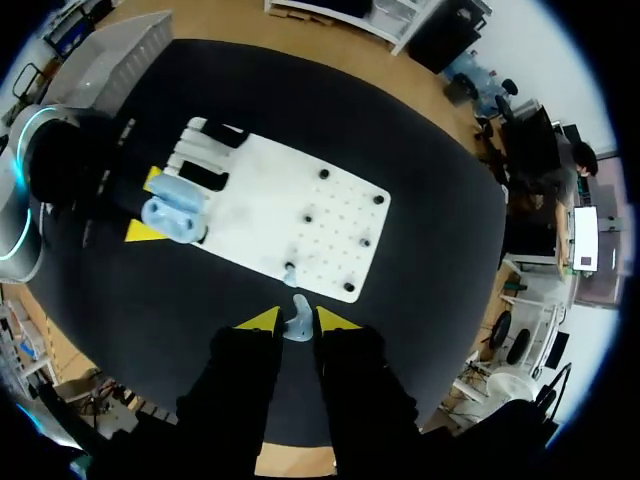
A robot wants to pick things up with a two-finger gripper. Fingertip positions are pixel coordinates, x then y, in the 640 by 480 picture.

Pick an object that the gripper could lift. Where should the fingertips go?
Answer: [[218, 151], [234, 124]]

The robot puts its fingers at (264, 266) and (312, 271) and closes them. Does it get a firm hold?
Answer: Yes

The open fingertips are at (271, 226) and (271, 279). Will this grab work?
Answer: No

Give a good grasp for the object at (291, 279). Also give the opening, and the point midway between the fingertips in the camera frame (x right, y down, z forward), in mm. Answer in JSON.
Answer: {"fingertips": [[273, 270], [303, 273]], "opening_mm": 36, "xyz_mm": [-21, 45, 244]}

